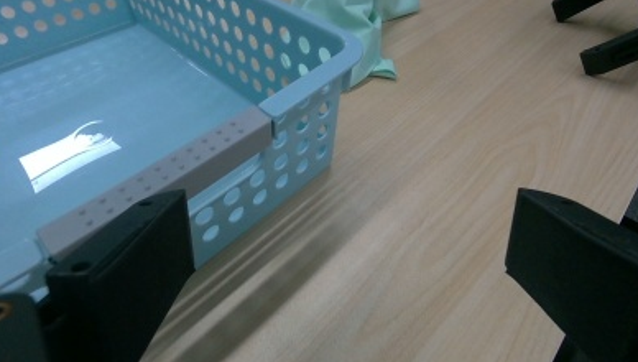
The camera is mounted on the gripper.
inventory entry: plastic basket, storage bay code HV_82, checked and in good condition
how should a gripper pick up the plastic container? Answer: grip it gently by the rim
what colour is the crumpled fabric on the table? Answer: pale mint green
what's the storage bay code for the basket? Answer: HV_82
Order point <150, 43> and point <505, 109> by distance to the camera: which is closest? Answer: point <505, 109>
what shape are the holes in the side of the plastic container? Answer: round
